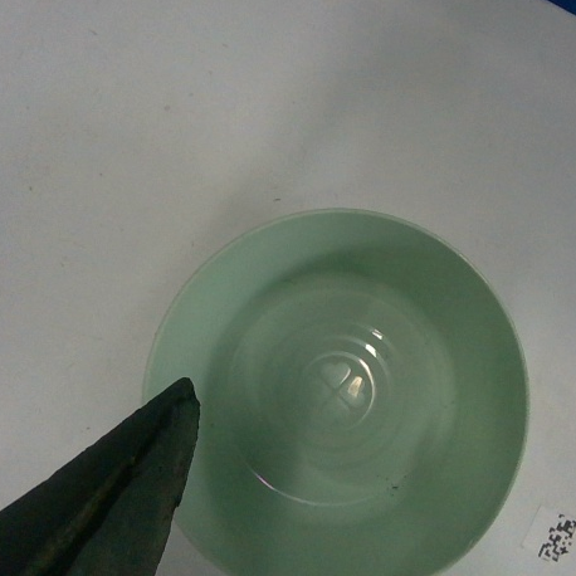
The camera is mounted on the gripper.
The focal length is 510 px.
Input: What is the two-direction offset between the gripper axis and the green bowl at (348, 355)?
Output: 1.4 cm to the left, then 5.3 cm down.
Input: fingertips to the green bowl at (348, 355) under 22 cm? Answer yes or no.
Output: Yes.
